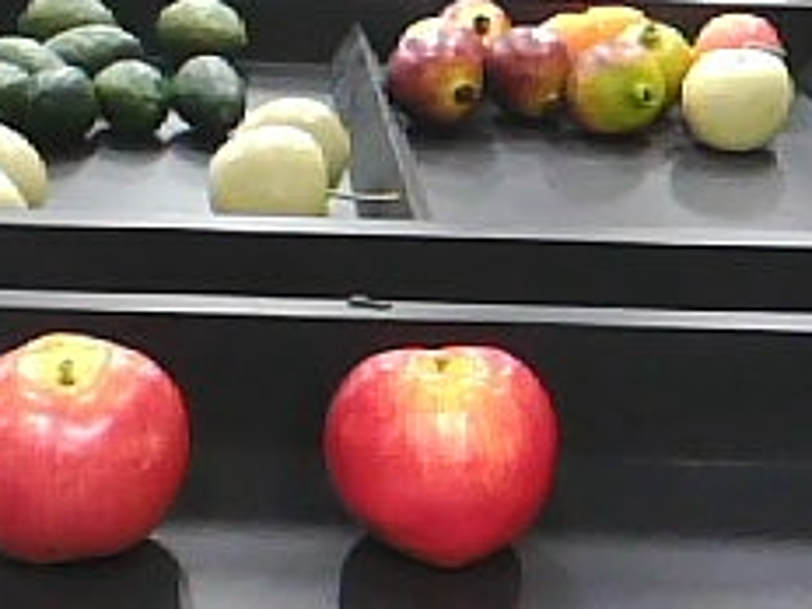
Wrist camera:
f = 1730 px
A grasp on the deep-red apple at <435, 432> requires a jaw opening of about 10 cm.
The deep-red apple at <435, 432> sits 70 cm from the camera.
